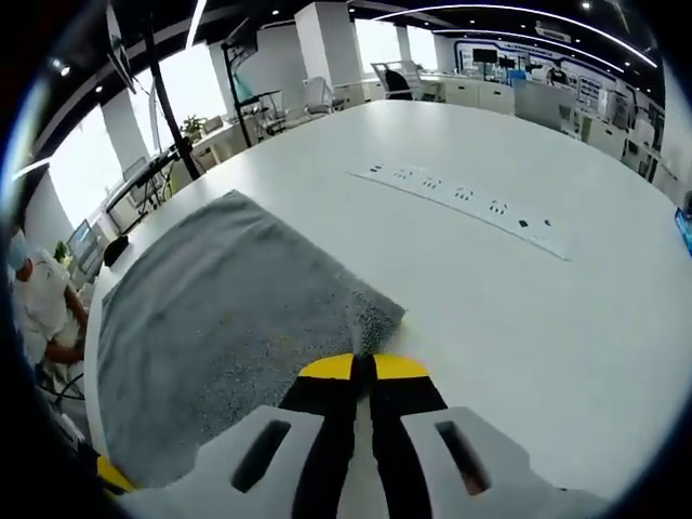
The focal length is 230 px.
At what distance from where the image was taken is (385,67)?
1.786m

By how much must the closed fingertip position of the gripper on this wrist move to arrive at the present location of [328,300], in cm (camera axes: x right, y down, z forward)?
(-3.1, -2.4, 2.1)

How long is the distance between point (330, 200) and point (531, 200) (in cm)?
24.2

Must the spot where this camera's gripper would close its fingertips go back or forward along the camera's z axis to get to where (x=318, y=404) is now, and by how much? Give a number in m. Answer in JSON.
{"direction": "back", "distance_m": 0.061}

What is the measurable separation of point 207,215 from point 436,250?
30.9 centimetres

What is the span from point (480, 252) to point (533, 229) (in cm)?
7.5

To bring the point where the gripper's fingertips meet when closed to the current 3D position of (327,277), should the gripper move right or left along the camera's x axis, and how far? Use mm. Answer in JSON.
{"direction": "left", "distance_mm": 33}

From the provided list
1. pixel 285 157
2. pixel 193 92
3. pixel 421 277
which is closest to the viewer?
pixel 421 277

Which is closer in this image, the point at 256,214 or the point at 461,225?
the point at 461,225

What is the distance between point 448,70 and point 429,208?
22.586 ft

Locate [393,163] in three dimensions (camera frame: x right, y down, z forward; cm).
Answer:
(5.1, -12.9, 31.1)

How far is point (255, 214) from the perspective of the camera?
25.7 centimetres

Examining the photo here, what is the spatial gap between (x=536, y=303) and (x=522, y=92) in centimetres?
210.2

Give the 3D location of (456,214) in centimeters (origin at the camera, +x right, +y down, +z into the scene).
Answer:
(9.7, -3.8, 20.9)

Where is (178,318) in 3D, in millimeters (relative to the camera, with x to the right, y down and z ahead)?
(-164, 60, 156)

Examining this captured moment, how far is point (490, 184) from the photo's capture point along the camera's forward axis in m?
0.240

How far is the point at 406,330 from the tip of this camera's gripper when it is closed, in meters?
0.023

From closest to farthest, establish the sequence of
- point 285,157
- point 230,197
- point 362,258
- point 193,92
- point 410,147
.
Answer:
point 362,258
point 230,197
point 410,147
point 285,157
point 193,92

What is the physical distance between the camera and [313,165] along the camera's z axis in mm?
355

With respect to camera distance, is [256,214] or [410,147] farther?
[410,147]

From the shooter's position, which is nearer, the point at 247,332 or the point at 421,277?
the point at 247,332

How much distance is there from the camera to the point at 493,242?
17.6 centimetres

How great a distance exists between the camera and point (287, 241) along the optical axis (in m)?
0.209

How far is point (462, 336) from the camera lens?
12.7 cm

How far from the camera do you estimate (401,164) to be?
0.304 meters

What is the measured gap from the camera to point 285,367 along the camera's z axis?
0.393 ft

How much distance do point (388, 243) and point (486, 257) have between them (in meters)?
0.084
